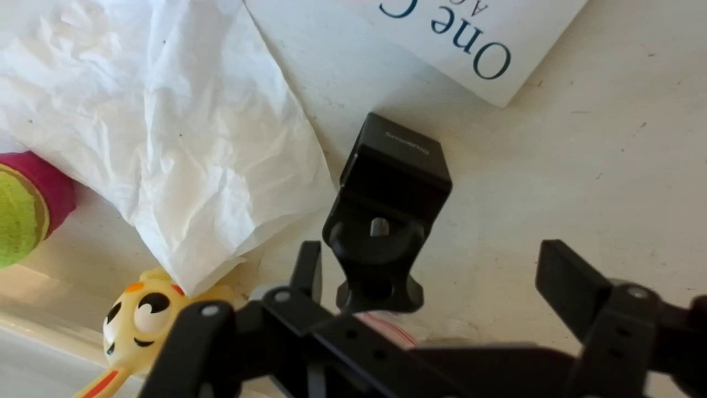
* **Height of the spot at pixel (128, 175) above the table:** 1 inch
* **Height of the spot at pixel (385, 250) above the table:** 4 inches
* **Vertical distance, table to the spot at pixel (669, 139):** 0 inches
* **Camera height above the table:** 9 inches
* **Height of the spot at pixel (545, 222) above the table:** 0 inches
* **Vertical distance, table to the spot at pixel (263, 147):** 1 inch
